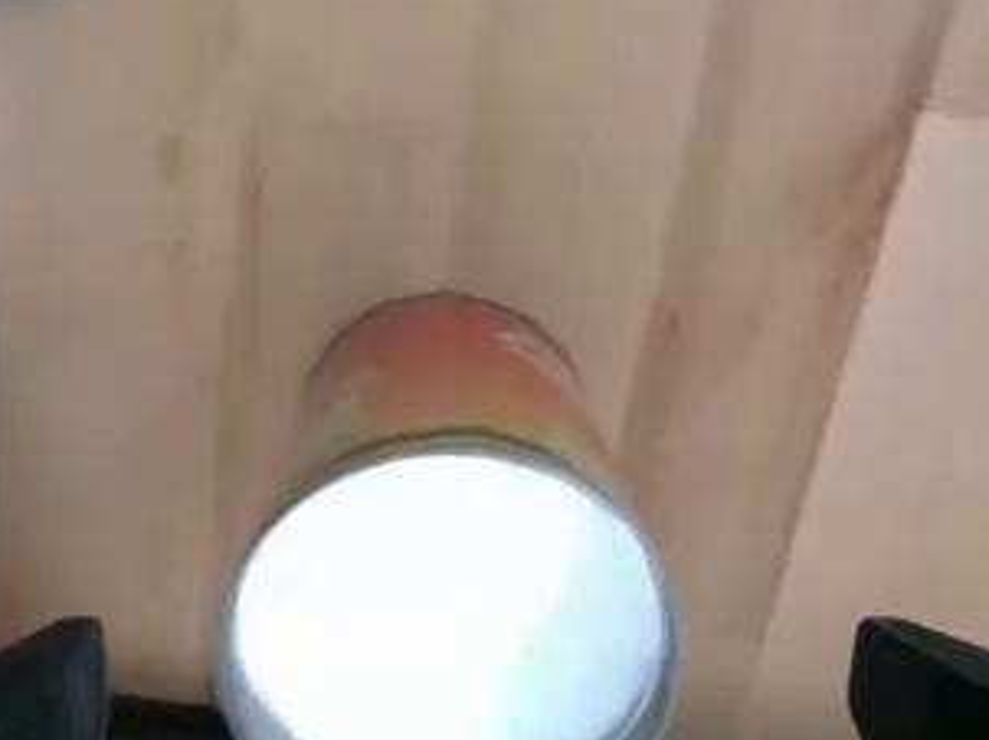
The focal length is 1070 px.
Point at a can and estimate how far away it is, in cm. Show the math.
Pixel: (450, 636)
Opposite edges: (250, 548), (666, 595)
Size in the image = √((666 - 250)² + (595 - 548)²) = 419 px
Actual size ≈ 5.7 cm
Distance = focal length · actual size / size in the image = 1070 · 5.7 / 419 = 14.6 cm
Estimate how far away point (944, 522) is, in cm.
24.7
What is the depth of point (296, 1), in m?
0.208
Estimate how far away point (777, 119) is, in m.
0.214
